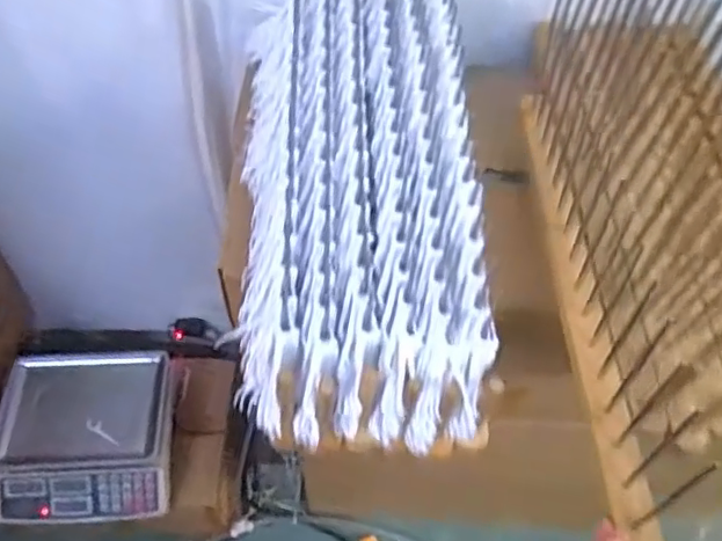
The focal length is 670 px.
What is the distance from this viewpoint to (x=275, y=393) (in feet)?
1.611

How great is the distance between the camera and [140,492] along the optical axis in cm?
109.8

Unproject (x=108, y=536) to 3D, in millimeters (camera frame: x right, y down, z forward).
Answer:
(-469, 495, 1236)

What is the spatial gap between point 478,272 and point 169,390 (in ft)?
2.570

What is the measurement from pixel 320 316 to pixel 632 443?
0.244 m

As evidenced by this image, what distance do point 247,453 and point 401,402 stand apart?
876mm

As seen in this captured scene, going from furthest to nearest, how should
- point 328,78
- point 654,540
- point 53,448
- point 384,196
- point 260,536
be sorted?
point 260,536 > point 53,448 > point 328,78 > point 384,196 > point 654,540

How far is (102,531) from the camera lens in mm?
1235

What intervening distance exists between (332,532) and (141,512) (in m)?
0.372

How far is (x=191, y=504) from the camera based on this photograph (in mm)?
1164

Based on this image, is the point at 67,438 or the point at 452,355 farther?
the point at 67,438

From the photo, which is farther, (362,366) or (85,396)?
(85,396)

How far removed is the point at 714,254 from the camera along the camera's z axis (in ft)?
2.179

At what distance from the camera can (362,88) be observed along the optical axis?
607 millimetres

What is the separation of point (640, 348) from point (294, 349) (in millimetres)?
304

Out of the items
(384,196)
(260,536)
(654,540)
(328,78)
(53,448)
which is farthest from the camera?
(260,536)

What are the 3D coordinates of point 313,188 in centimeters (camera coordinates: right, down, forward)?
(-3.8, -6.7, 54.1)

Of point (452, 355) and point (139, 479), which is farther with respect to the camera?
point (139, 479)

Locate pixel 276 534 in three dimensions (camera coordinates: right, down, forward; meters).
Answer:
(-0.162, 0.506, 1.276)

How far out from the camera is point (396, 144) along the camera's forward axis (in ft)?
1.875

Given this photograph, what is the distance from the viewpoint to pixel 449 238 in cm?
52.9

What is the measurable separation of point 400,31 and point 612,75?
0.796ft

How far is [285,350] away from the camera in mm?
490
